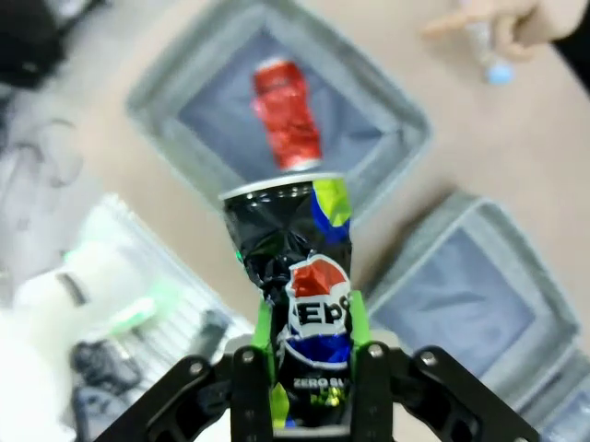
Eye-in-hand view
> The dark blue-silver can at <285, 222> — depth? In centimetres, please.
12.1
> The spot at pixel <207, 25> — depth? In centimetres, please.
34.2
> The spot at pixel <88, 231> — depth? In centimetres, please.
57.0
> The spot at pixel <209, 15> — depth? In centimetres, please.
32.6
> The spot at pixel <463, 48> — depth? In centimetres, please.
36.2
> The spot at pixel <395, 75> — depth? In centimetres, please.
37.7
